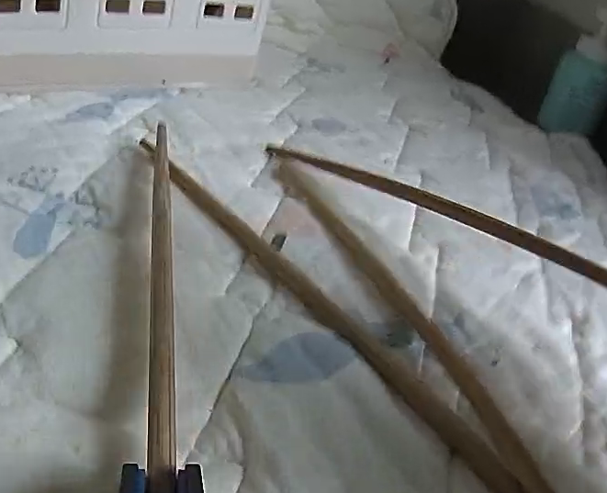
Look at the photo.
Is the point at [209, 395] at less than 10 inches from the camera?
yes
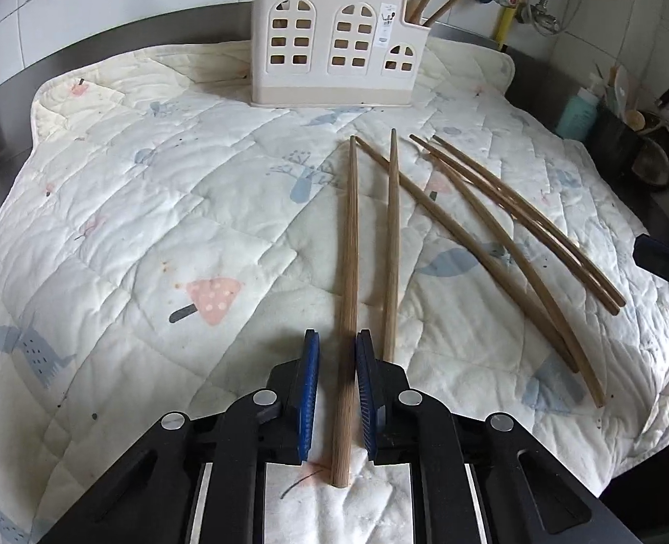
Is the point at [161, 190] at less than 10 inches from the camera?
yes
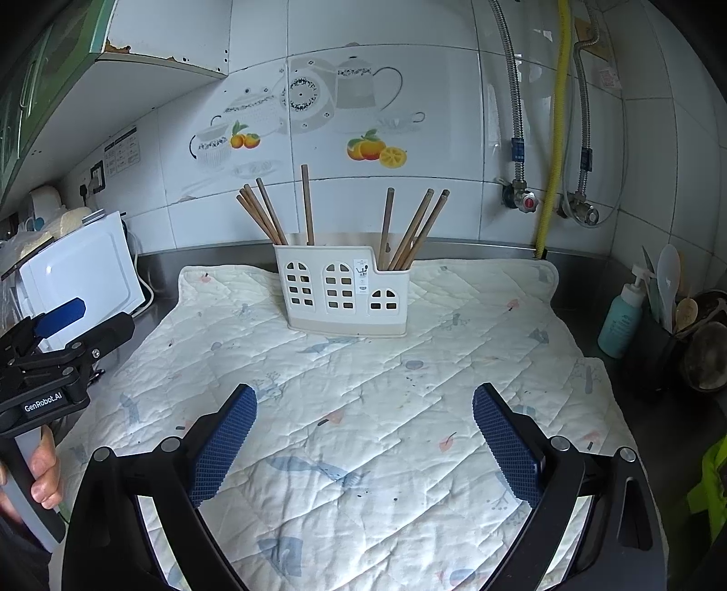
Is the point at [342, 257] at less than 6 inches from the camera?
no
